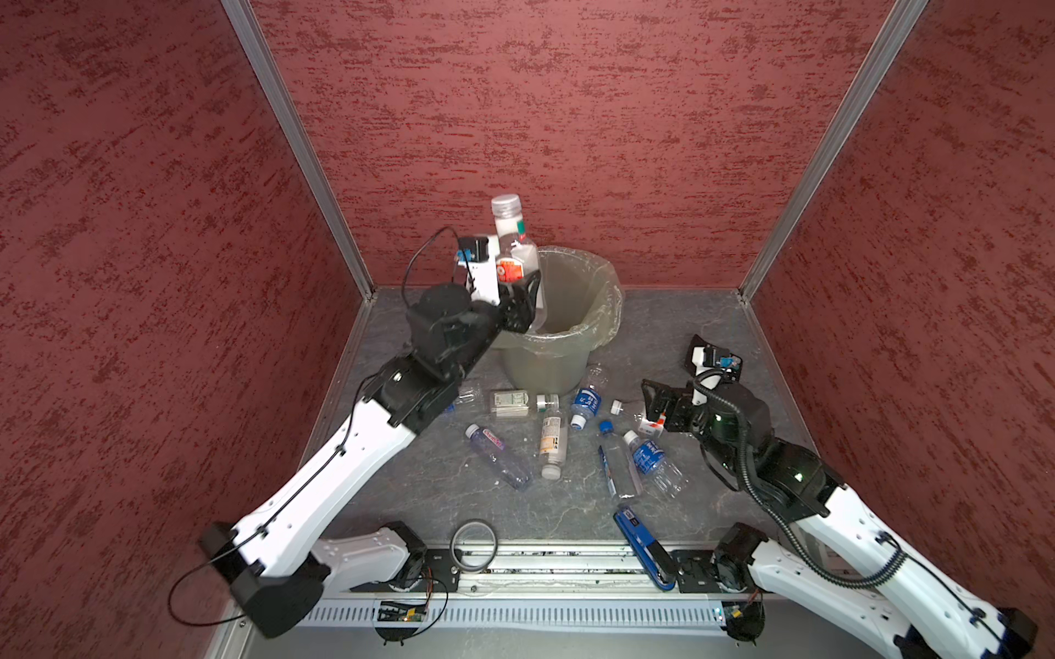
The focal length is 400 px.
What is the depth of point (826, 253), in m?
0.936
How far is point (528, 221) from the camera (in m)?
1.071
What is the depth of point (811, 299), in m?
0.987
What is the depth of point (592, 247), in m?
1.138
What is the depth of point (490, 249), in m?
0.514
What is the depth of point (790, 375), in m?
1.066
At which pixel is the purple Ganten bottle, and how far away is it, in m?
(490, 446), 0.871 m
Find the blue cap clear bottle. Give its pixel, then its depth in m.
(622, 477), 0.865 m
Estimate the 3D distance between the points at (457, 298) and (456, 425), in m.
0.585
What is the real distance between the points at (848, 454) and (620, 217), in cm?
76.0
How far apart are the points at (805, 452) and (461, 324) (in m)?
0.455
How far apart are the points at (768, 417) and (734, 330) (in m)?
0.704
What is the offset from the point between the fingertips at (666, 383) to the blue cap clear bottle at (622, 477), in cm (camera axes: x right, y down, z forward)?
-5.0, 22.6, 14.4
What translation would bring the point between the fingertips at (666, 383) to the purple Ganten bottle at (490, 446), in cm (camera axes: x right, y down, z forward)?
-33.7, 16.1, 15.0
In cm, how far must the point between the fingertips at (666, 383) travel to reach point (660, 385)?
9.4
